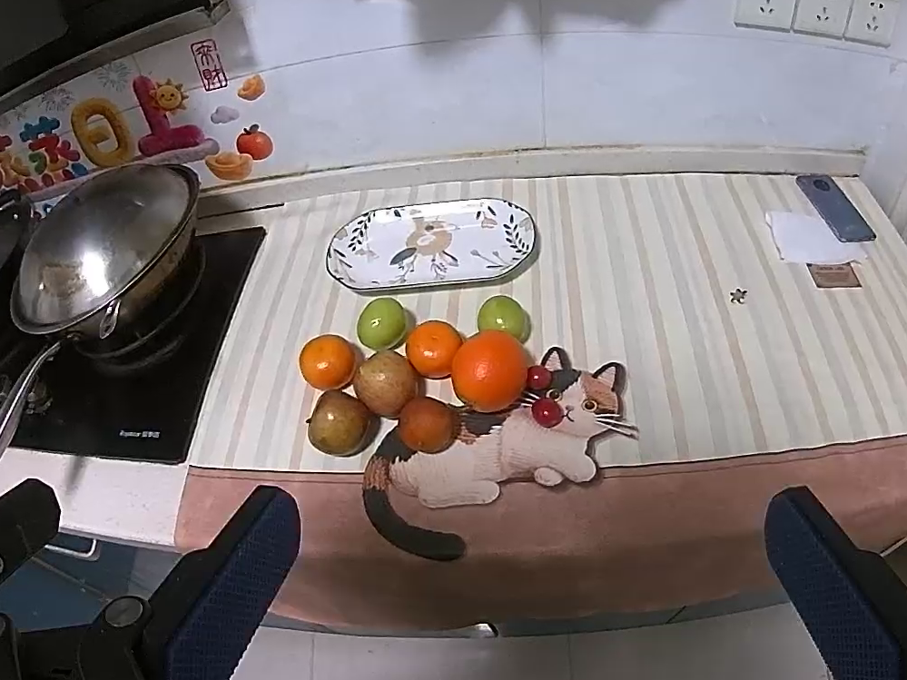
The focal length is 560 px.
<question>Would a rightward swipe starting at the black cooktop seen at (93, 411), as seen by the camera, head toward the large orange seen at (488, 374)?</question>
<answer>yes</answer>
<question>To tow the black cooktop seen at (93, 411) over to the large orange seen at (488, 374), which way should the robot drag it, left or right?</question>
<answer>right</answer>
